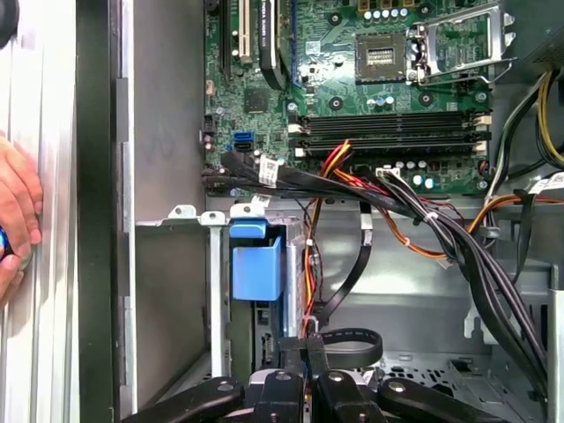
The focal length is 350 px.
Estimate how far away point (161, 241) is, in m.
0.249
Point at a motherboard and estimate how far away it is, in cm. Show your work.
Position in the image: (308, 75)
Opposite edges: (206, 95), (490, 98)
Span in pixels = √((490 − 206)² + (98 − 95)²) = 284 px
Physical span ≈ 24.3 cm
Depth = focal length × physical span / span in pixels = 350 × 24.3 / 284 = 29.9 cm
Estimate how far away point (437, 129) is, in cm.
28.6
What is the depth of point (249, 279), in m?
0.171
